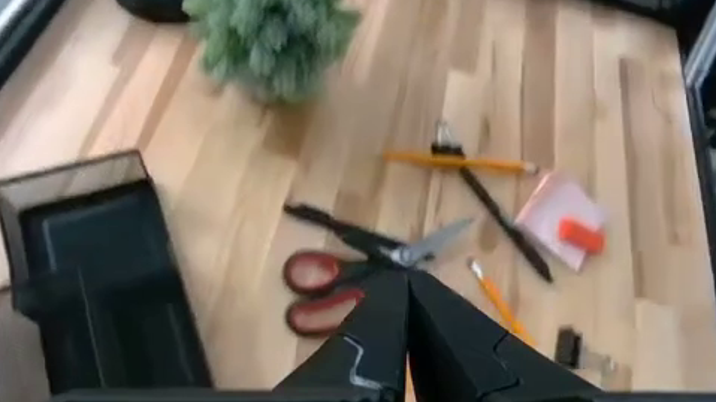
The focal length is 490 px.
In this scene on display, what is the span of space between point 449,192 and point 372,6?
255mm

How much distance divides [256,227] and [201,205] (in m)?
0.052

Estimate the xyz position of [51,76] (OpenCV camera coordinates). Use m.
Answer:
(-0.286, -0.116, 0.459)

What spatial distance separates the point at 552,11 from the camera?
0.641 m

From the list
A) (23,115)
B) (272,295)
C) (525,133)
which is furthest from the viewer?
(525,133)

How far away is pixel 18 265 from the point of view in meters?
0.368

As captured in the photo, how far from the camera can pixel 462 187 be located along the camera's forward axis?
0.487 meters

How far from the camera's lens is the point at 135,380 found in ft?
1.123

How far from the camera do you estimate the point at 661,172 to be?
54.5cm

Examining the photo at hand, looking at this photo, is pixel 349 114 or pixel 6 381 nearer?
pixel 6 381

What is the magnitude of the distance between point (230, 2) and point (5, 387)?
0.304 meters

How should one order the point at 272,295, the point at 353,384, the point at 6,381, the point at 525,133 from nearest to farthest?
the point at 353,384, the point at 6,381, the point at 272,295, the point at 525,133

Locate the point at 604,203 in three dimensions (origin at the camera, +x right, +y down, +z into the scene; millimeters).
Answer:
(264, 3, 510)

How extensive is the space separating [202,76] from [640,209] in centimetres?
48.2

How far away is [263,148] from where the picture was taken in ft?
1.529

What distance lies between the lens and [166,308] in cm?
37.0

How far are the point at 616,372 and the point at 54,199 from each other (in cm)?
50.6

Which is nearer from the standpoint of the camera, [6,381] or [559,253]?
[6,381]

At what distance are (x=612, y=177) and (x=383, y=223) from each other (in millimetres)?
274

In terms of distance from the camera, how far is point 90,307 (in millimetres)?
291

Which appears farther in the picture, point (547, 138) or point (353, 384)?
point (547, 138)

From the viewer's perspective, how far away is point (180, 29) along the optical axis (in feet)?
1.681

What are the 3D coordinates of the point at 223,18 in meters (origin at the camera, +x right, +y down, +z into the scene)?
(-0.106, -0.144, 0.389)
